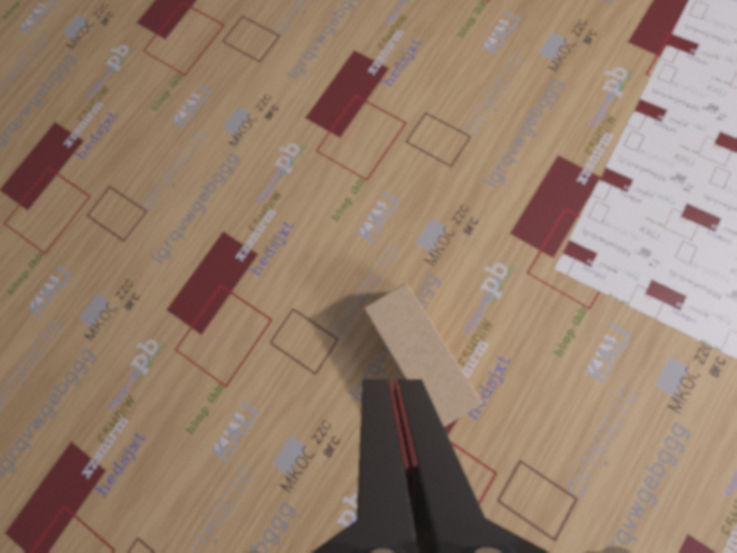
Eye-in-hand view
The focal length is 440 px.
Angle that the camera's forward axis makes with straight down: 12 degrees
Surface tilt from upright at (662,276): 90 degrees
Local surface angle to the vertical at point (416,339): 90 degrees
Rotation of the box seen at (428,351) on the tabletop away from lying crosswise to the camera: 59 degrees
